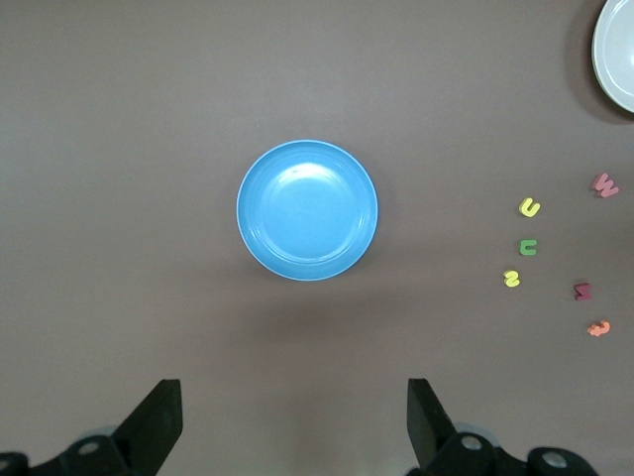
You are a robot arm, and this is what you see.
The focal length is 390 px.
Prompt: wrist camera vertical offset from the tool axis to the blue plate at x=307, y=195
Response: The up/down move of the end effector in its own frame that lines it up with the blue plate at x=307, y=195 is 3.7 inches up.

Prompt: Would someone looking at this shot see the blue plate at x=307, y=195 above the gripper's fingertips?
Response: Yes.

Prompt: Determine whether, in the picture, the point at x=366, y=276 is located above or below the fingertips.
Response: The point at x=366, y=276 appears above the fingertips in the picture.

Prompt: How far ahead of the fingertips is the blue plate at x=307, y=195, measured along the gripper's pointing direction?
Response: Counting only the direction the gripper points, the blue plate at x=307, y=195 is ahead of the jaw tips by 15.7 inches.

